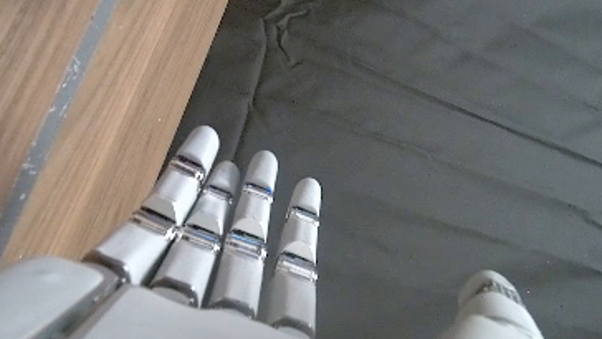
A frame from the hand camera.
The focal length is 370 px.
- Which is the more distant of the surface at (83, 209) and the dark curtain at (487, 100)?
- The dark curtain at (487, 100), I'd say.
- Range to the surface at (548, 298)?
- Its depth is about 23.1 in.
- In this image, which is closer: the surface at (415, 217) or the surface at (154, 109)?
- Closer: the surface at (154, 109)
- Can you tell how far the surface at (22, 73) is from the camera?
- It's about 7.5 in away.
- The surface at (596, 113): less than 60 in from camera? (yes/no)
- Yes.
